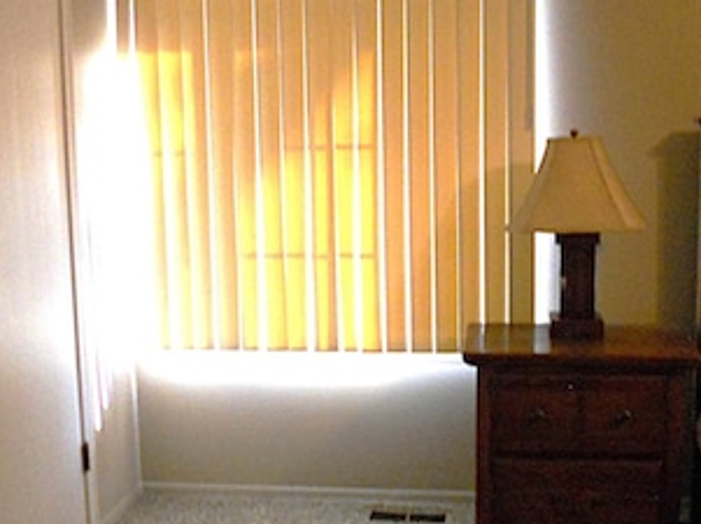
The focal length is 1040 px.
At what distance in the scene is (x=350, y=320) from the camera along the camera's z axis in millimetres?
3574

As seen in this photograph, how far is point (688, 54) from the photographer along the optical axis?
3362mm

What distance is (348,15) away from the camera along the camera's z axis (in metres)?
3.45

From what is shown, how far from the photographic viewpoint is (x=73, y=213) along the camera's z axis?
317 centimetres

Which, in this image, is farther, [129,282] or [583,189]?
[129,282]

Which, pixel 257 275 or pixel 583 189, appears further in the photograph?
pixel 257 275

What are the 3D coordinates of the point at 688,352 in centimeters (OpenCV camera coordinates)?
(97, 26, 298)

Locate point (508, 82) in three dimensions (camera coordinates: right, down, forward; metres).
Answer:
(0.51, -0.58, 3.40)

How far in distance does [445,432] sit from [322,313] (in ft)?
1.96

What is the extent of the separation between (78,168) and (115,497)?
1.12 metres

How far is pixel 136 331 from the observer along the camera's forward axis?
146 inches

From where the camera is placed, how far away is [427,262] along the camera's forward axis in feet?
11.5

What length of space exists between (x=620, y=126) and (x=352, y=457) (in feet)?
4.76

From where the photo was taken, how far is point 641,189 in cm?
343

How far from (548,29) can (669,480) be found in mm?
1484

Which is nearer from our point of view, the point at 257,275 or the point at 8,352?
the point at 8,352

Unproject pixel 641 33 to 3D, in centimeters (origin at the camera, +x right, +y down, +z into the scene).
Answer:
(94, -73, 337)

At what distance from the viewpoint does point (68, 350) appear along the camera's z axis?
3140mm

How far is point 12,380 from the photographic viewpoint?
2787 mm

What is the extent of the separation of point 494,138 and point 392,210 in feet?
1.35

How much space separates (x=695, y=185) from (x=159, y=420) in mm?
2019
